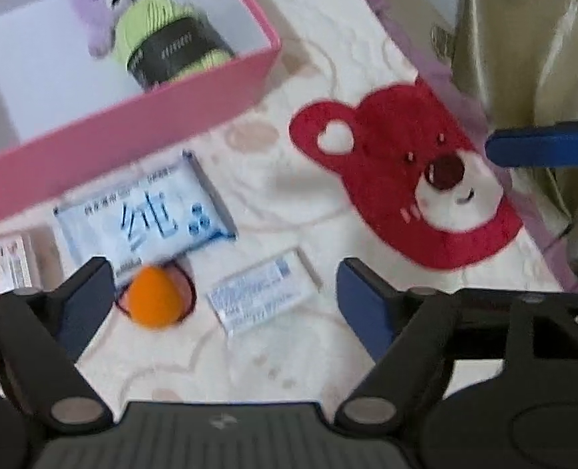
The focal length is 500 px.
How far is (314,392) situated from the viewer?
394mm

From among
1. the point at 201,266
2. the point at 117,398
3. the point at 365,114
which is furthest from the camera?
the point at 365,114

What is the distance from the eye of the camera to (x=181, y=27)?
374 millimetres

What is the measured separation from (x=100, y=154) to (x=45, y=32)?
16.5cm

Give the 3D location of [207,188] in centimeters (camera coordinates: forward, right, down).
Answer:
(42.3, -7.0, -4.0)

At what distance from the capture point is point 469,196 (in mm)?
491

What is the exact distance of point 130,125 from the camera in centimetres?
33.8

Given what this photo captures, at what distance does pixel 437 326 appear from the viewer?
3.52 inches

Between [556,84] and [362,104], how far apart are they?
19.41 inches

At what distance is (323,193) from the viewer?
0.45 metres

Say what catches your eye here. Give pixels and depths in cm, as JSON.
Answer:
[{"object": "open pink box", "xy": [96, 165], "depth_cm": 36.8}, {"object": "orange ball", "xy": [155, 295], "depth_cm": 35.2}, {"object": "small orange-and-white carton", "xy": [8, 266], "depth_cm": 33.0}, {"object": "green yarn skein", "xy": [171, 39], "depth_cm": 36.9}, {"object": "small white sachet", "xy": [263, 290], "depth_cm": 39.1}, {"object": "bed", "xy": [349, 59], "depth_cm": 50.1}]

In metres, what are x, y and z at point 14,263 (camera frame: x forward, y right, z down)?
(0.332, -0.202, 0.027)

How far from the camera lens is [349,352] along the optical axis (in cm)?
41.1

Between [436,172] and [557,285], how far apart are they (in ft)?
0.63

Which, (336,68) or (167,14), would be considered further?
(336,68)

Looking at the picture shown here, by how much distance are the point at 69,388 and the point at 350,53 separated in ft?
1.63

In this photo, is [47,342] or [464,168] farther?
[464,168]

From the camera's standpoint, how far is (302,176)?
452mm
